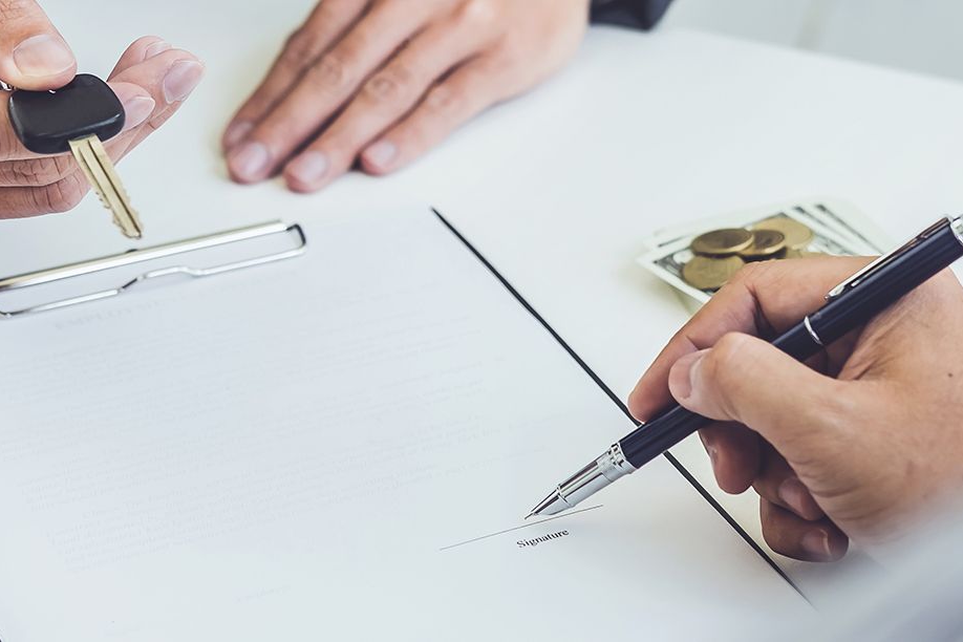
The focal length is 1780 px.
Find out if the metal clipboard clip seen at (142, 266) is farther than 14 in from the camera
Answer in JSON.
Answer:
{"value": true}
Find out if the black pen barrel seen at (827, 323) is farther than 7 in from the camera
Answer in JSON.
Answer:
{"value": true}
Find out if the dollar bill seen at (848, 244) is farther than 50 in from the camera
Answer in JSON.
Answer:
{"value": false}
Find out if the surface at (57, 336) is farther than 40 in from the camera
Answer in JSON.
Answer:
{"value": false}
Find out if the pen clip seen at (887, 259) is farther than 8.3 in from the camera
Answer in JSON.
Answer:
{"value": true}
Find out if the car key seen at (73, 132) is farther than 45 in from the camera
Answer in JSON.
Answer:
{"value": false}
